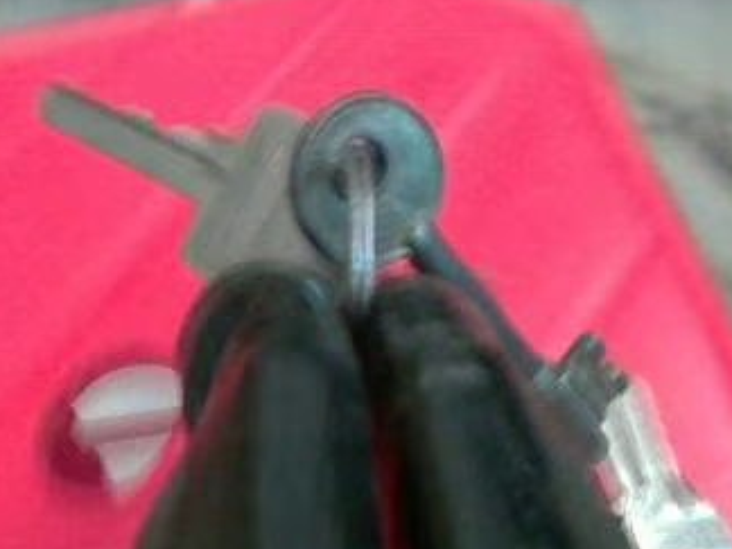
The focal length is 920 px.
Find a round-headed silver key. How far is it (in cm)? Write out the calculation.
Location: (369, 118)
Edges: (292, 180), (441, 180)
Size in the image = 441 - 292 = 149 px
Actual size: about 1.8 cm
Distance from the camera = focal length * actual size / size in the image = 920 * 1.8 / 149 = 11.1 cm
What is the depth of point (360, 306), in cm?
9.7
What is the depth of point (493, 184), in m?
0.217
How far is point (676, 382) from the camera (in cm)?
18.3
